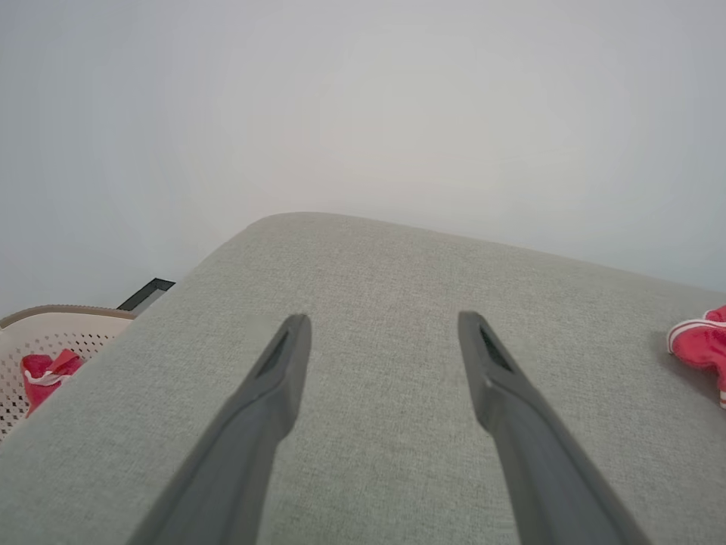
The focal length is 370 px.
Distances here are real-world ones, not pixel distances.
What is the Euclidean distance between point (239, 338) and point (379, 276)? 5.5 in
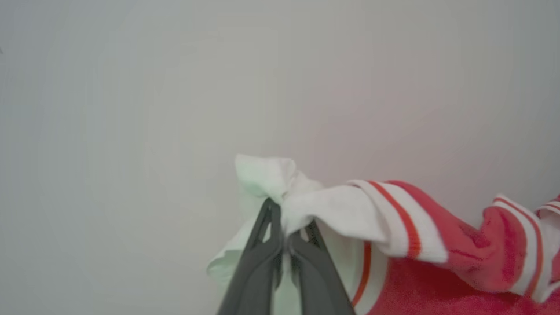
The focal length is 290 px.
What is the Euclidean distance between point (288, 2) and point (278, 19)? 0.5 in
